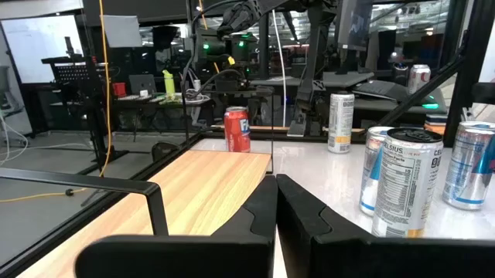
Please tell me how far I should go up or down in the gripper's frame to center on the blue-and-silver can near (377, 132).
down by 5.9 centimetres
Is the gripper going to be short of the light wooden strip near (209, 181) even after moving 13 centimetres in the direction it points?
yes
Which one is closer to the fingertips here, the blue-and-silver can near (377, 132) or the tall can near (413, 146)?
the tall can
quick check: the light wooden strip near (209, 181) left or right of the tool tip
left
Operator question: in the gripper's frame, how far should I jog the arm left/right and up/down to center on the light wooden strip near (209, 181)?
left by 8.0 centimetres, then down by 15.6 centimetres
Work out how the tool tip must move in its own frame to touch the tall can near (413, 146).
right by 15.8 centimetres, then down by 3.6 centimetres, then forward by 14.2 centimetres
